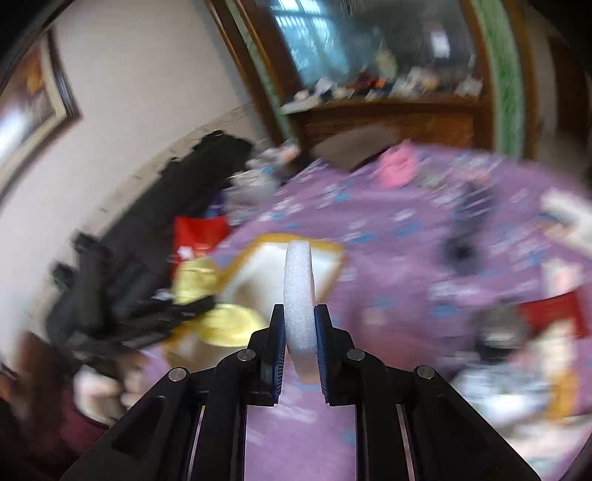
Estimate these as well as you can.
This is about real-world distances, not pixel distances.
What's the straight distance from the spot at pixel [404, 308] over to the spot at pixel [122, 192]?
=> 149.9 cm
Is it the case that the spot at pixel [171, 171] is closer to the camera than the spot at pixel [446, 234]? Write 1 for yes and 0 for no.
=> 0
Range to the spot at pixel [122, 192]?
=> 105.1 cm
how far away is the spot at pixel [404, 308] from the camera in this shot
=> 27.8 cm
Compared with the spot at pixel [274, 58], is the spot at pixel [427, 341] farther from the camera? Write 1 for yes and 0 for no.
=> 0
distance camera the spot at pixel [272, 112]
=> 144.3 cm
